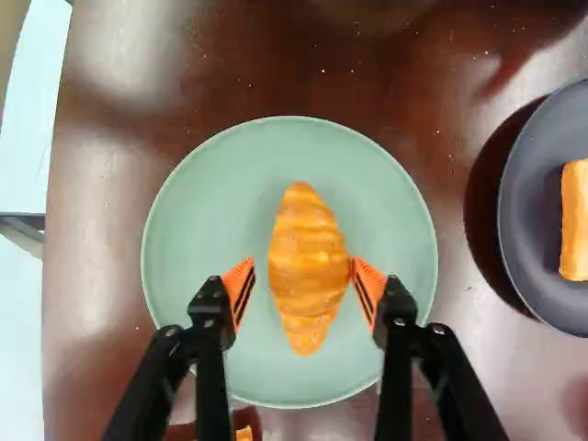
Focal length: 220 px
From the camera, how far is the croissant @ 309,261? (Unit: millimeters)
157mm
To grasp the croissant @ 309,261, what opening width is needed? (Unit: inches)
2.4in
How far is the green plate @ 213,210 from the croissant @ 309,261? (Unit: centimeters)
9.7cm
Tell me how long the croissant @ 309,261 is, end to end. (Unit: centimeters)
13.8cm
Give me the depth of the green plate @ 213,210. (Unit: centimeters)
18.9cm
